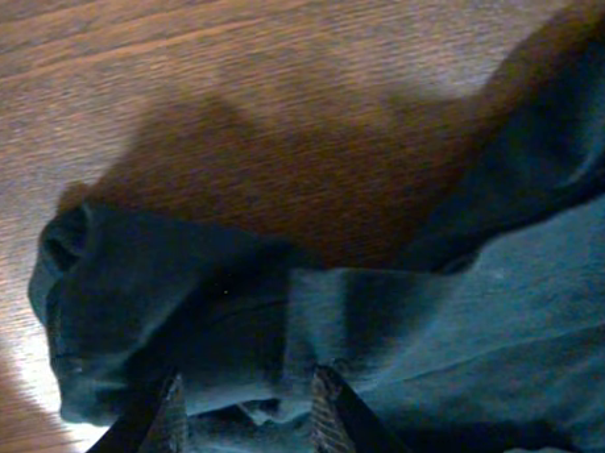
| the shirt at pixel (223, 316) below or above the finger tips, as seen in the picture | above |
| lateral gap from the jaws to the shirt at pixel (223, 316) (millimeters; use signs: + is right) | -8 |
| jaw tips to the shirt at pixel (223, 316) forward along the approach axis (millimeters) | 36 |
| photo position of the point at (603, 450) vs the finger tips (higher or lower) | lower |
